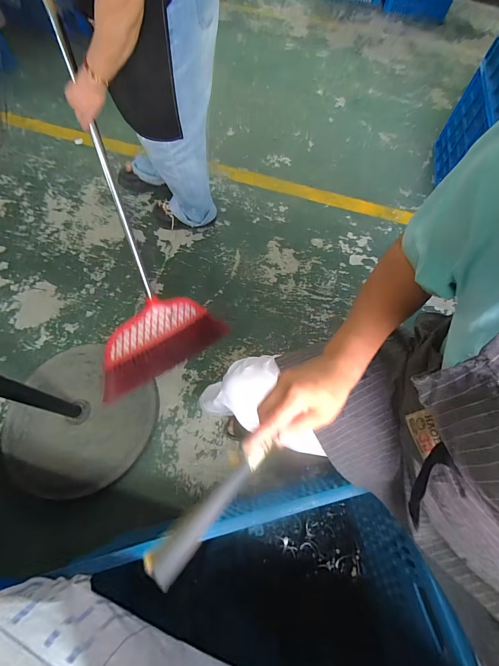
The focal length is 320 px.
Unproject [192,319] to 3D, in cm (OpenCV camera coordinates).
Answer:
(-16.4, -5.4, 94.3)

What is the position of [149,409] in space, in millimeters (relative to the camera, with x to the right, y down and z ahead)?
(-313, 222, 1054)

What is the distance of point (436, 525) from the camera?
1.358 feet

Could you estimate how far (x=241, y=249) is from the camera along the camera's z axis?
51.81 inches

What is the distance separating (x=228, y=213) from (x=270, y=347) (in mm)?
655

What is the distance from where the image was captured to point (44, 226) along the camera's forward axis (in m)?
1.32

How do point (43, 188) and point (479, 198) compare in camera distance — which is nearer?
point (479, 198)

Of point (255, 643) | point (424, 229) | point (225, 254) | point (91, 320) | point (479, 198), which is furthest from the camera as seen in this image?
point (225, 254)

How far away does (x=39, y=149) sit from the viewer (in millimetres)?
1478

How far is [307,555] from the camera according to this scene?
899 millimetres

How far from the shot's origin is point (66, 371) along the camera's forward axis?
1.05 metres

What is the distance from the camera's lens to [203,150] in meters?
1.03

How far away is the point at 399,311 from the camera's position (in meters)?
0.37

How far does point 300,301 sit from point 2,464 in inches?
41.46

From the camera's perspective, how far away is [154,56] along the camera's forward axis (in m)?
0.70

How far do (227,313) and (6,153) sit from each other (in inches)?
54.21

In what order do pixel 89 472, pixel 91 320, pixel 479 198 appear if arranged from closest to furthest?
pixel 479 198, pixel 89 472, pixel 91 320

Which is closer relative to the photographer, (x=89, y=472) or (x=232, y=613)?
(x=232, y=613)

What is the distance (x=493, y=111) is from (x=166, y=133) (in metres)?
1.22

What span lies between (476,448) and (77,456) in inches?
39.89

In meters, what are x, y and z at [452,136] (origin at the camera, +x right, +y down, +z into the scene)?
(0.961, -0.942, 1.355)

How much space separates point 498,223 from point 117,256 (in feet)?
4.27
